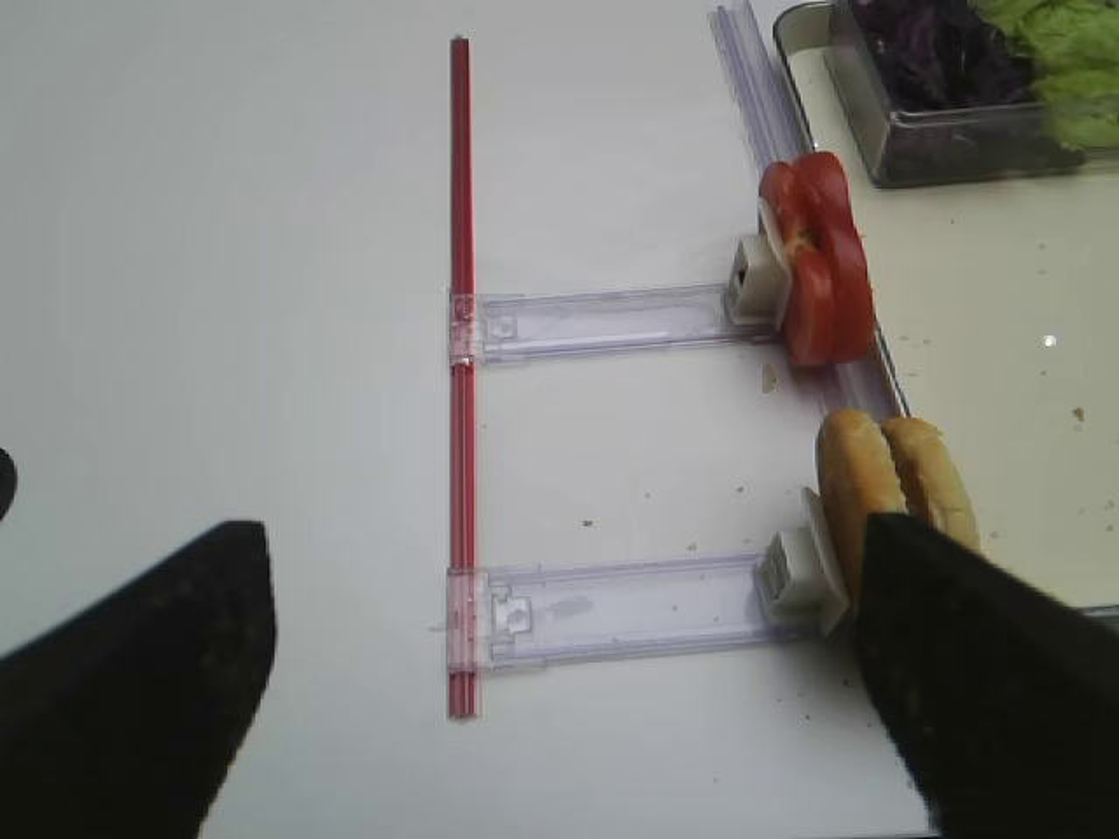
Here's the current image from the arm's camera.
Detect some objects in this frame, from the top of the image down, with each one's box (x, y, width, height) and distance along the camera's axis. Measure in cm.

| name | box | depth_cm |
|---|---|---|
| purple lettuce | [851, 0, 184, 112] | 47.3 |
| clear plastic rail | [710, 2, 100, 175] | 47.5 |
| metal tray | [773, 3, 346, 605] | 40.4 |
| red rod | [449, 37, 30, 681] | 31.5 |
| red tomato | [792, 152, 82, 212] | 35.5 |
| white plastic block | [727, 234, 60, 89] | 37.5 |
| red tomato | [782, 248, 54, 117] | 34.8 |
| clear plastic rail | [449, 283, 327, 81] | 40.8 |
| bread bun | [817, 409, 90, 191] | 26.2 |
| bread bun | [881, 418, 98, 133] | 26.0 |
| clear plastic rail | [448, 554, 372, 117] | 33.1 |

